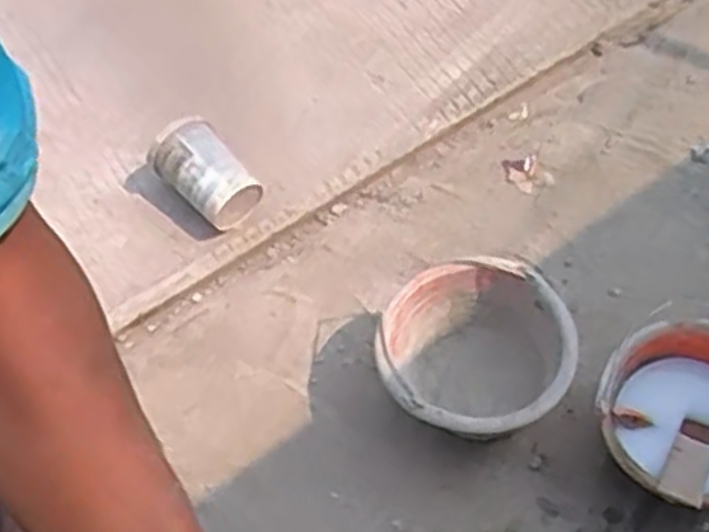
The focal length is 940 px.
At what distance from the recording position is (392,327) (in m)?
1.262

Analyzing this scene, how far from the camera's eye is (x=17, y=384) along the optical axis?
1.193 ft

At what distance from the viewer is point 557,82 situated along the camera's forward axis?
1666 millimetres

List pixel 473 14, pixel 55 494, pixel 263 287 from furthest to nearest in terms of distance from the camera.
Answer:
pixel 473 14 → pixel 263 287 → pixel 55 494

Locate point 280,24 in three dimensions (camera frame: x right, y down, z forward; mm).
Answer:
(-135, -445, 1792)

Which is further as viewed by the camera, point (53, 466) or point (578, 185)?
point (578, 185)

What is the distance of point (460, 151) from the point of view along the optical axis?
1610mm

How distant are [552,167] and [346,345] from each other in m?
0.467

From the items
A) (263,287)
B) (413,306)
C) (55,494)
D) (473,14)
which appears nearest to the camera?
(55,494)

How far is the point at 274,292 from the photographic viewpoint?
1477 mm

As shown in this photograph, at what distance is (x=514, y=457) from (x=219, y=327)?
48.5 centimetres

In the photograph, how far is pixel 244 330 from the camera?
4.729ft

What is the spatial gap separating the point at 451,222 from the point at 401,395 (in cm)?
41.4

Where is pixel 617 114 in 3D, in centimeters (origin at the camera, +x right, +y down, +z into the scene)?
(45.3, -26.0, 161.7)

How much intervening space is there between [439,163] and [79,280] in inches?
48.75

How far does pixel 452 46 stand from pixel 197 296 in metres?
0.639

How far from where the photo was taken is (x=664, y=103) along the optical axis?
1621 millimetres

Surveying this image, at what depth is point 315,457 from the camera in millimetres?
1314

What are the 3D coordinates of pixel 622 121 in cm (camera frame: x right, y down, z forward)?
(45.9, -24.6, 160.8)

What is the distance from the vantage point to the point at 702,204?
4.887 feet

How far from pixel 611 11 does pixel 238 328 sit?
34.89 inches

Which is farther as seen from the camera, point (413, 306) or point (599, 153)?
point (599, 153)
